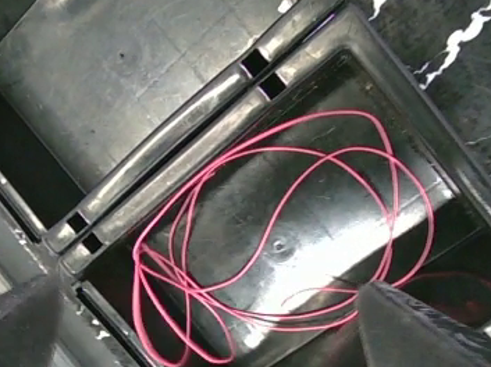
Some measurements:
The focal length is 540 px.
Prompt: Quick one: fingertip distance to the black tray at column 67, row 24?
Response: 17.9 cm

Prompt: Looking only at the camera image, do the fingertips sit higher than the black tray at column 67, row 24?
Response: no

